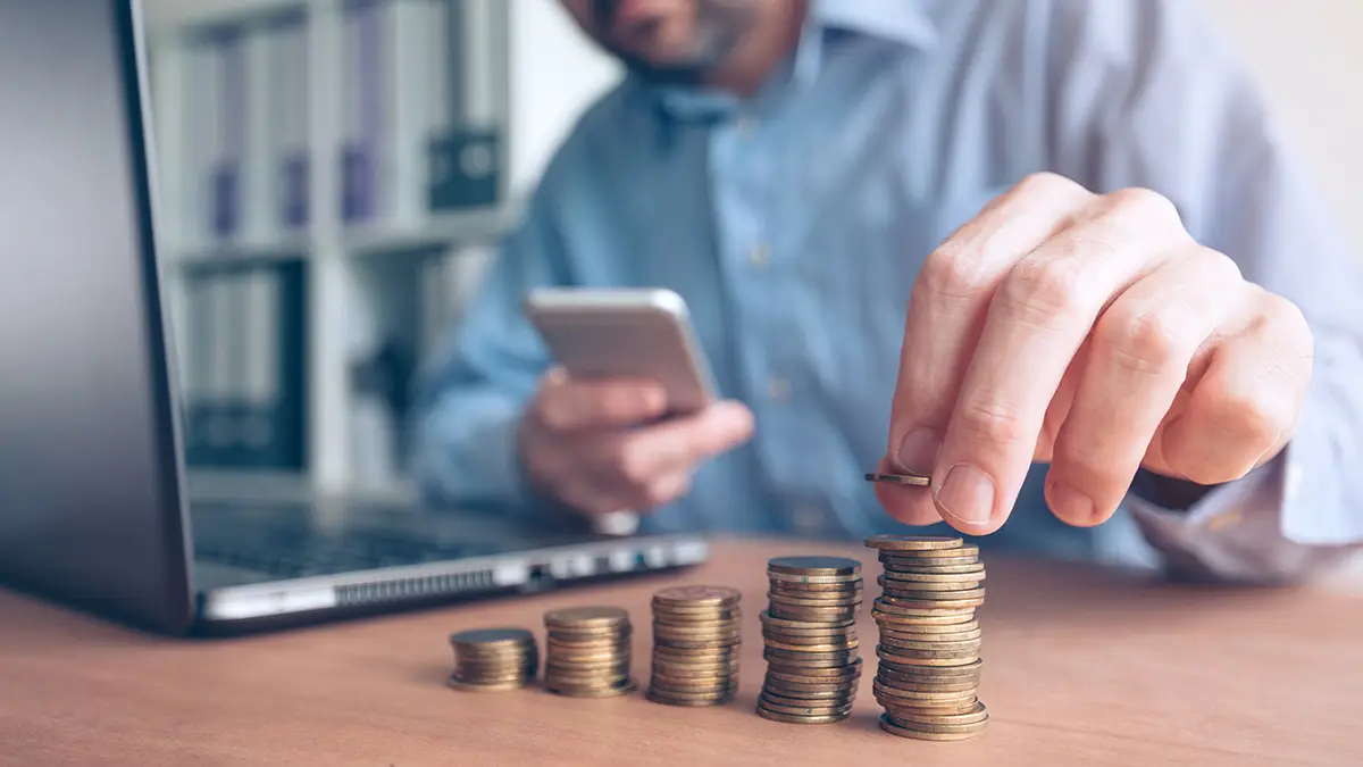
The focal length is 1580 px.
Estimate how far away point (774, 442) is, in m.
1.358
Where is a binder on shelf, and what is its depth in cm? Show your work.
Pixel: (287, 119)
Endpoints: (287, 13), (291, 231)
Apparent size = sqrt((291 - 287)^2 + (231 - 13)^2) = 218 px
True size: about 29.0 cm
Depth = focal length * true size / apparent size = 1580 * 29.0 / 218 = 210.2 cm
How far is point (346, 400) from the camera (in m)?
2.087
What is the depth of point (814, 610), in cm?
66.3
